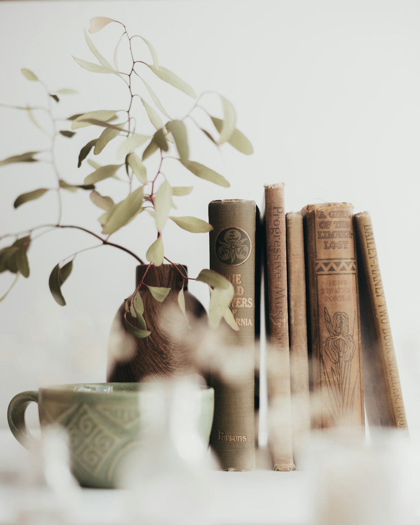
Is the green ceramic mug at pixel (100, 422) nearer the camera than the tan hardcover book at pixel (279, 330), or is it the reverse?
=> green ceramic mug
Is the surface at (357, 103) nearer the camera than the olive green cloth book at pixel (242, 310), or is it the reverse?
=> olive green cloth book at pixel (242, 310)
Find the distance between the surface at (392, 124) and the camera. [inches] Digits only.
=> 28.2
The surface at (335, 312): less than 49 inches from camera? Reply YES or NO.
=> YES.
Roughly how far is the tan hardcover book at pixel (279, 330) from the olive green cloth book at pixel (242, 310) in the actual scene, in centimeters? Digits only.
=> 3.0
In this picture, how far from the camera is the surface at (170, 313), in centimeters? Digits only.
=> 55.4
